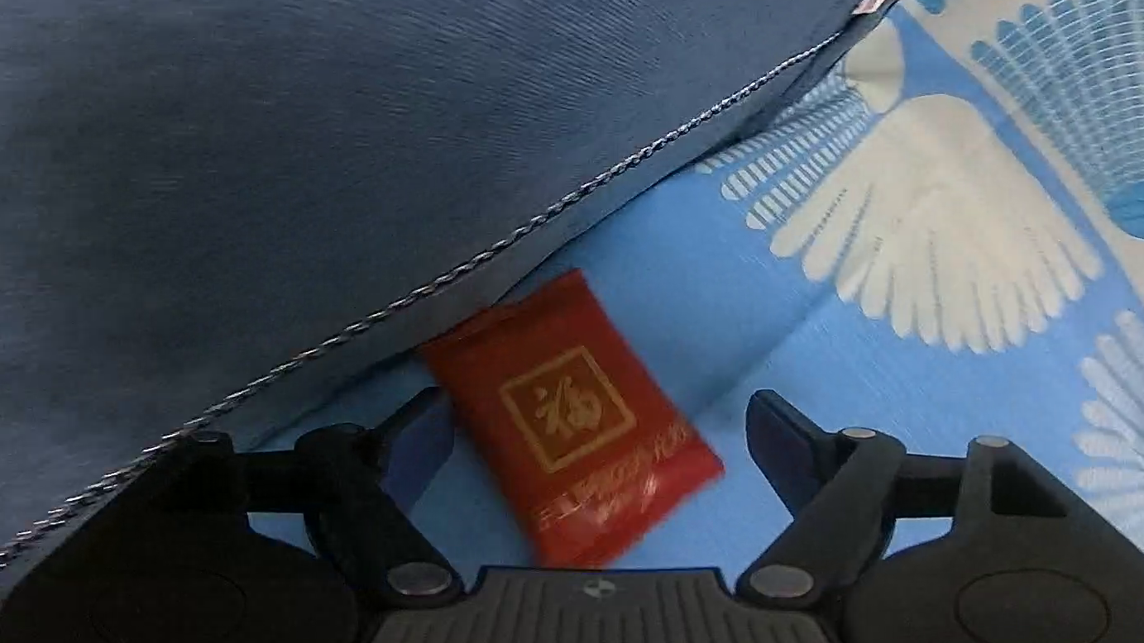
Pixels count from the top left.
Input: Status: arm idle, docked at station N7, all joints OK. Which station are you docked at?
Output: I'm docked at station N7.
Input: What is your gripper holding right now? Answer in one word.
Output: Nothing
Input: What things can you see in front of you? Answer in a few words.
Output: Red packet, dark blue fabric item, patterned blue cloth
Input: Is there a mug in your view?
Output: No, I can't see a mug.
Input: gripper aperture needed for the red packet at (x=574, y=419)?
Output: 52 mm
